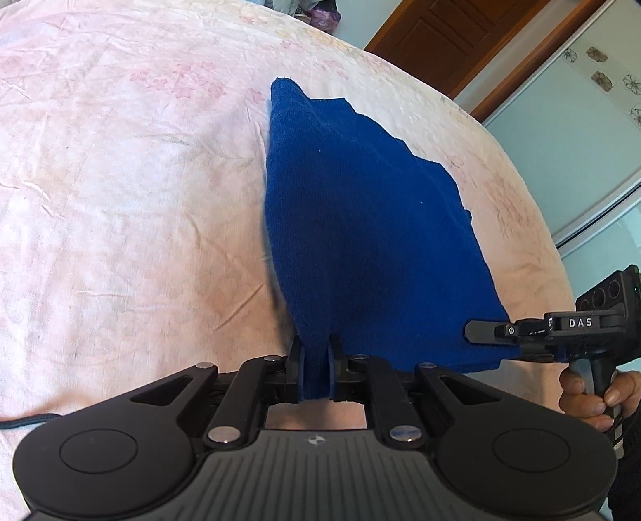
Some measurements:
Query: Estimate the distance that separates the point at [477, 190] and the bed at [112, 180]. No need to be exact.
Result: Approximately 47 centimetres.
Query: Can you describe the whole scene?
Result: A blue cloth lies on a pale pink sheet with a faded floral pattern, and a black gripper at the bottom of the view pinches its near edge. On the right, a hand holds another black device that reaches the cloth's side. Behind are a brown wooden door and pale, glossy panels with small decorations.
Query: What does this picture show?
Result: A black gripper is holding the edge of a blue cloth on a surface covered with a pale pink, faintly patterned sheet.
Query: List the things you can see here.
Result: I can see a blue cloth, a pale pink sheet, two black gripping devices, a hand, a dark cable, a brown wooden door and pale panels with small decorations.
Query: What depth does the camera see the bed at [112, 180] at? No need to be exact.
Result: Approximately 15 centimetres.
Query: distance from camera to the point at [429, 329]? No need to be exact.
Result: Approximately 20 centimetres.
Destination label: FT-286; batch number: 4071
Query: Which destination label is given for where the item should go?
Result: The destination label is FT-286.
